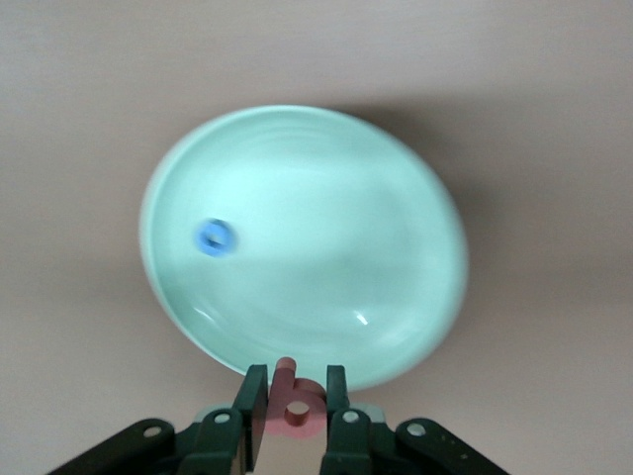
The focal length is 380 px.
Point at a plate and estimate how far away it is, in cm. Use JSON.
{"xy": [302, 237], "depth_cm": 25.3}
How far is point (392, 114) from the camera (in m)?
0.22
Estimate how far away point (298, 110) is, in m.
0.20
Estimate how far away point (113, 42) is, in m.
0.22
